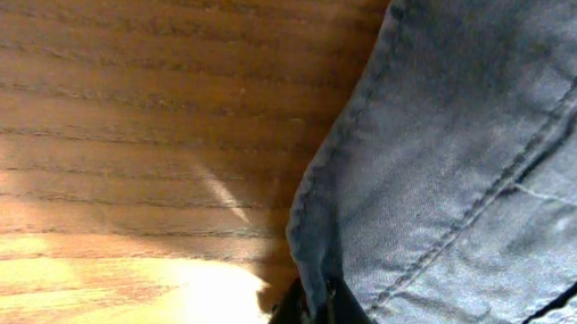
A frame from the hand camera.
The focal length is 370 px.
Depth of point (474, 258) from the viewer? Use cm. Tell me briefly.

The image puts point (474, 258) at a depth of 9.6 centimeters.

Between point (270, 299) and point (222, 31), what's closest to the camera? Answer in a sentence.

In the comparison between point (270, 299) and point (222, 31), the closer to the camera is point (222, 31).

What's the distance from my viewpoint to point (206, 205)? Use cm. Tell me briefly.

The distance from the camera to point (206, 205) is 8.0 centimeters.

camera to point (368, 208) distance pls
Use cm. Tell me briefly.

The z-distance from the camera to point (368, 208) is 8.7 centimeters.

